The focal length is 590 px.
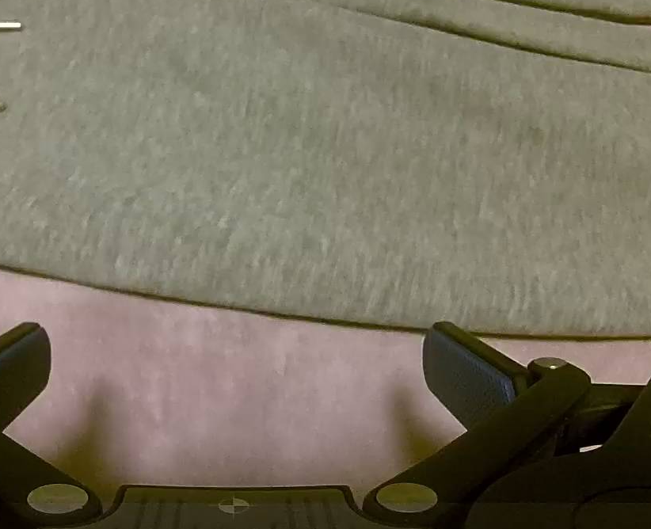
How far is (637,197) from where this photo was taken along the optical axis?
0.296 meters

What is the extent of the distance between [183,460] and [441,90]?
0.231 m

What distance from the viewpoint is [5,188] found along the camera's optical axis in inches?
9.63

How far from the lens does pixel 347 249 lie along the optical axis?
25.4 centimetres

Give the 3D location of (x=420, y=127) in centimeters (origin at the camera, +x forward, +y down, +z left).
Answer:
(30.0, -6.9, -5.0)

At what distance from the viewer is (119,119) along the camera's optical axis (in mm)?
281

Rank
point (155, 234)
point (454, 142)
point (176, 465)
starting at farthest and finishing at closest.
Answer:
point (454, 142) > point (155, 234) > point (176, 465)

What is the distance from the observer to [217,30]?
0.320 metres

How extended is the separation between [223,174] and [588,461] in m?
0.227

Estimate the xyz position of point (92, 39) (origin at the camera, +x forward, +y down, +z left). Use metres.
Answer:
(0.307, -0.129, 0.133)

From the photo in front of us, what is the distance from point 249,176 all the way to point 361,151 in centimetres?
5.7

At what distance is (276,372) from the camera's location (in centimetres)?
21.9

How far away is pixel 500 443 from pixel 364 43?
0.939ft

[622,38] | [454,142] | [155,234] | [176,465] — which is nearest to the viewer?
[176,465]

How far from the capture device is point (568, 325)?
24.3cm

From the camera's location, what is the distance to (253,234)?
9.91 inches

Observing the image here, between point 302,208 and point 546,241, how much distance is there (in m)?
0.117

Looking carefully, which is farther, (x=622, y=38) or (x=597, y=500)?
(x=622, y=38)

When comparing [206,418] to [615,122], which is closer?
[206,418]

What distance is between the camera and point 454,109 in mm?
309

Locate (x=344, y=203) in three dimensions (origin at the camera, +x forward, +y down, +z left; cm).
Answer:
(27.0, -2.8, -0.9)

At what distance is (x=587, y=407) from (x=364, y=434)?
124mm

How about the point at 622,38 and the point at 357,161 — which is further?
the point at 622,38
